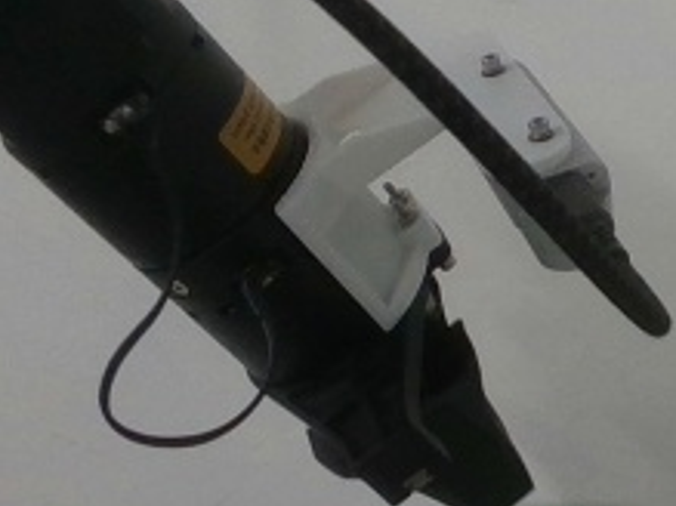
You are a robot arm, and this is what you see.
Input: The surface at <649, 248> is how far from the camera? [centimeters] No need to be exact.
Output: 60 cm
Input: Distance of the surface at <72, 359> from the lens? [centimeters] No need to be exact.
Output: 60 cm
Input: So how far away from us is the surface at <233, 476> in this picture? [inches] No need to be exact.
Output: 21 in
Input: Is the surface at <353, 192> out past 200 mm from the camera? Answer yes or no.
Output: yes
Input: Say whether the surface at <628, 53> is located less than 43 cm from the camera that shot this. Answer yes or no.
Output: no
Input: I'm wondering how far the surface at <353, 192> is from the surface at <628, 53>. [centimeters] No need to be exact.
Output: 37 cm
